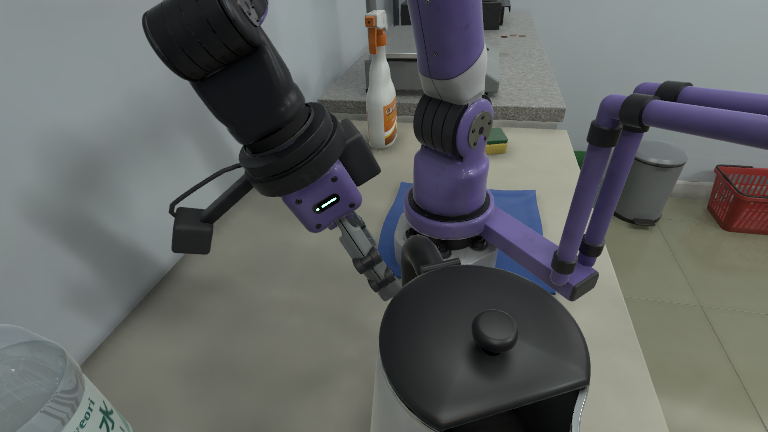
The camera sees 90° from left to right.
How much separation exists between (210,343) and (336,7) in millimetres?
1007

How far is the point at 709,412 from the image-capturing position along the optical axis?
1239mm

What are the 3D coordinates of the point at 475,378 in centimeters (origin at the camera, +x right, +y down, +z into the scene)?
(4.7, 8.3, 19.8)

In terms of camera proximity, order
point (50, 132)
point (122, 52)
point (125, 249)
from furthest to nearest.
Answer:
point (125, 249)
point (122, 52)
point (50, 132)

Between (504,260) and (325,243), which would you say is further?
(325,243)

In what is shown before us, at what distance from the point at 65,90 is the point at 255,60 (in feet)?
1.118

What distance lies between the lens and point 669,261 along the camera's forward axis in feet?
5.844

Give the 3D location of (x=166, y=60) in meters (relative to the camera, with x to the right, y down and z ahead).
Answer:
(-0.107, -0.076, 0.190)

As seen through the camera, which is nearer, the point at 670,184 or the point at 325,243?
the point at 325,243

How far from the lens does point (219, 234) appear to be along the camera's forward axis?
64.1 cm

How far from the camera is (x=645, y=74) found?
186.9 cm

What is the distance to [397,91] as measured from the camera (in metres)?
1.011

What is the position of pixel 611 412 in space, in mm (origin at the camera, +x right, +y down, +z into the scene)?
(224, 193, 381)

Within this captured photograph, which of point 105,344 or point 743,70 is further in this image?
point 743,70

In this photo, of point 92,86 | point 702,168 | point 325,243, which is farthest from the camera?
point 702,168

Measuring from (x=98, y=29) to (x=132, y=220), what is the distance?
228mm

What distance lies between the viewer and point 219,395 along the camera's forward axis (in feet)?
1.363

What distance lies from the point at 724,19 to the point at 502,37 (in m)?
1.093

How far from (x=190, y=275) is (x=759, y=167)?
267.0 cm

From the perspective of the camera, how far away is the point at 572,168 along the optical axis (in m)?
0.754

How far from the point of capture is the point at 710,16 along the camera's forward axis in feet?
5.524

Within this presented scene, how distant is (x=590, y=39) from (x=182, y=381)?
6.928 feet

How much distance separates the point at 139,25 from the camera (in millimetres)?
490
